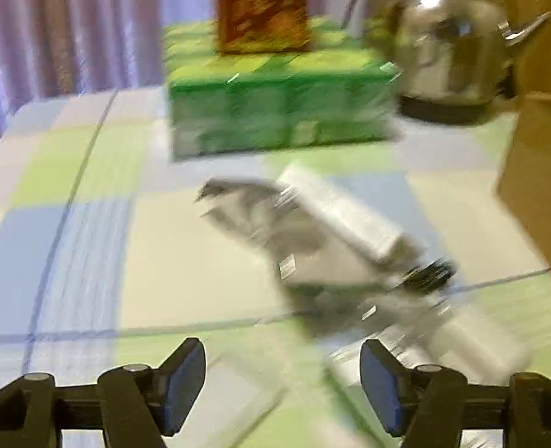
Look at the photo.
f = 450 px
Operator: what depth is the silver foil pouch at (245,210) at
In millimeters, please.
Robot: About 387mm.
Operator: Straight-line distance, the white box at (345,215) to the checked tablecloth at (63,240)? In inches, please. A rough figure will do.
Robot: About 10in.
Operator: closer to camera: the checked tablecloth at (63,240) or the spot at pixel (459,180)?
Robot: The checked tablecloth at (63,240).
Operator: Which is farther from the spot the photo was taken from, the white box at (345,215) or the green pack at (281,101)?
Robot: The green pack.
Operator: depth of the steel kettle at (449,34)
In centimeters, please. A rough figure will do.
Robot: About 54cm.
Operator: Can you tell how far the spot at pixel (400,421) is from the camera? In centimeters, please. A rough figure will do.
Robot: About 10cm.
